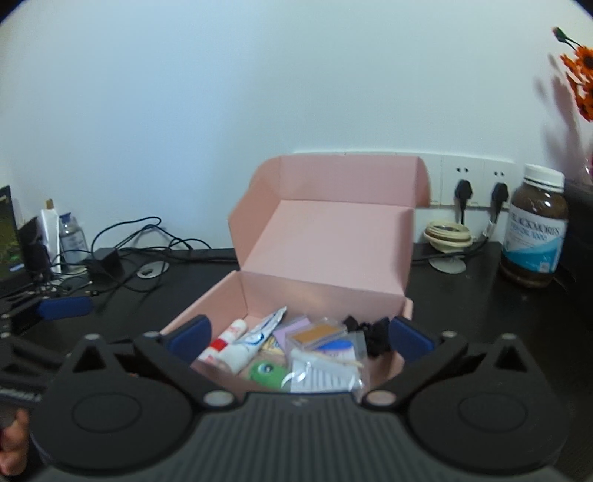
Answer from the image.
Along the optical axis, what's the offset from the white tube at (256, 336) to the open pink cardboard box at (322, 237), in centimetres? Tell me briefly.
Answer: 4.7 cm more distance.
camera distance: the tape roll at (447, 233) less than the black clip at (373, 333)? Yes or no?
Answer: No
Depth estimate for the green toy at (269, 372), please. (in centimetres) Tell me briefly.
Answer: Roughly 19.6 cm.
From where the camera stands, is pixel (174, 132) or pixel (292, 244) closer? Tell me briefly.
Answer: It's pixel (292, 244).
